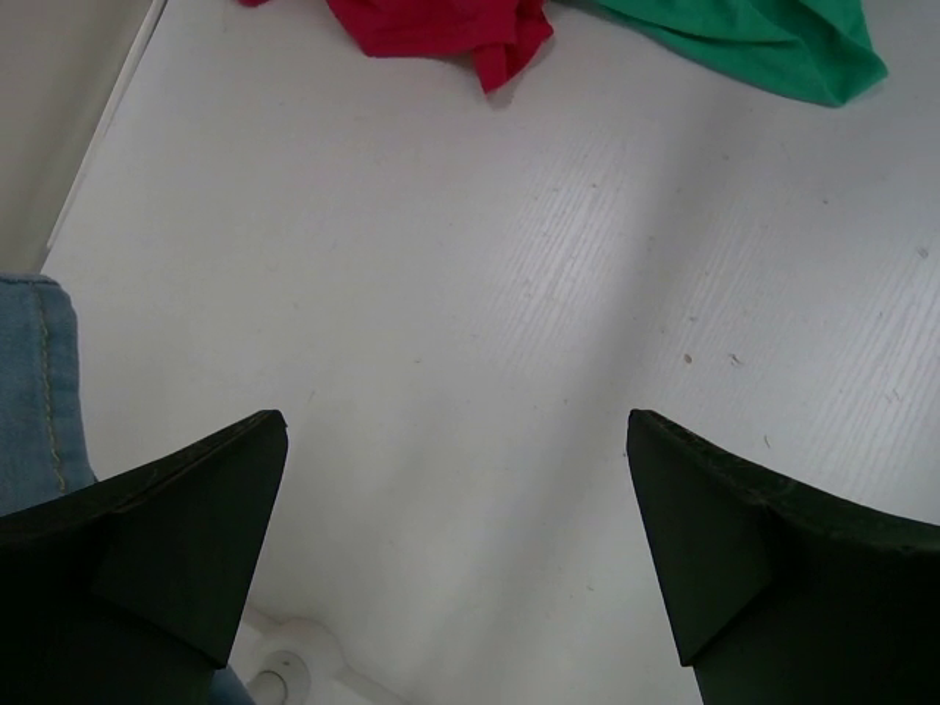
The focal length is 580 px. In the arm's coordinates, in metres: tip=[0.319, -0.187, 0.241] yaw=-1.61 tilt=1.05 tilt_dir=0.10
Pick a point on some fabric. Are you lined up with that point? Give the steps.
Fabric: at (804, 50)
Going straight down, the gripper lands at: (552, 435)
Error right in the picture ≈ 0.162 m
Error up in the picture ≈ 0.229 m
Picture right, in the arm's axes = (cos(yaw), sin(yaw)) = (cos(-1.61), sin(-1.61)) = (-0.039, -0.999)
Picture up, in the arm's axes = (-sin(yaw), cos(yaw)) = (0.999, -0.039)
Move = error right × picture right + error up × picture up = 0.162 × (-0.039, -0.999) + 0.229 × (0.999, -0.039) = (0.222, -0.171) m
Target = tip + move = (0.319, -0.187) + (0.222, -0.171) = (0.541, -0.358) m
Distance to move = √(0.222² + (-0.171)²) = 0.280 m
Lined up (within 0.02 m)? 0.280 ≥ 0.02, so no
